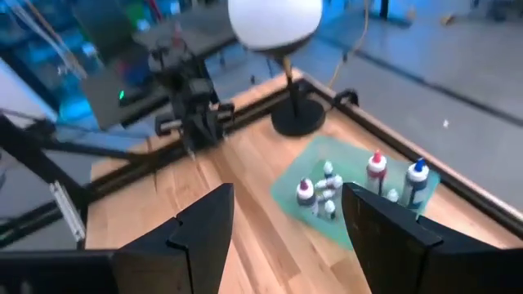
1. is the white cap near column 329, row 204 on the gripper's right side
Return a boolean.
true
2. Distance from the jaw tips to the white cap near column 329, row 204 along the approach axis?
351 mm in the pointing direction.
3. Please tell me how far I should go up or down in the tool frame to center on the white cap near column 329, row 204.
Move 229 mm down.
